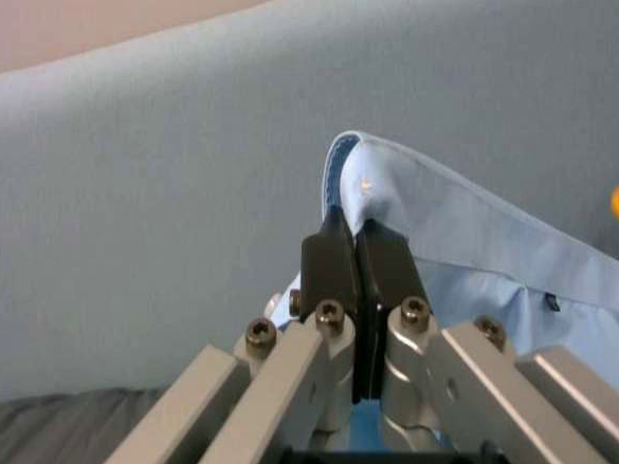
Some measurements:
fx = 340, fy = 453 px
the surface at (432, 109) camera depth (inches): 16
camera range to the surface at (583, 106) (inches): 16
depth of the surface at (162, 334) (inches): 21
the surface at (301, 15) camera distance (inches): 16
straight-line distance the surface at (432, 109) to the surface at (43, 398) (inches): 28
